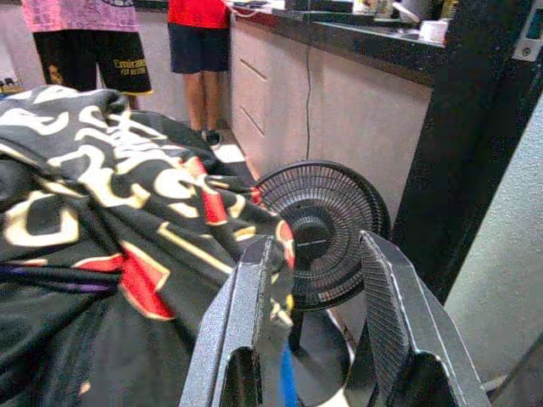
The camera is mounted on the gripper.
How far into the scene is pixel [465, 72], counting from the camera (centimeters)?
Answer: 43.8 centimetres
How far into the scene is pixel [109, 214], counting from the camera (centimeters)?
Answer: 17.8 centimetres
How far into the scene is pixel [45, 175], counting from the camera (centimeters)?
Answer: 18.4 centimetres
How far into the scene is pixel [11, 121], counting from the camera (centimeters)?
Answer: 20.5 centimetres
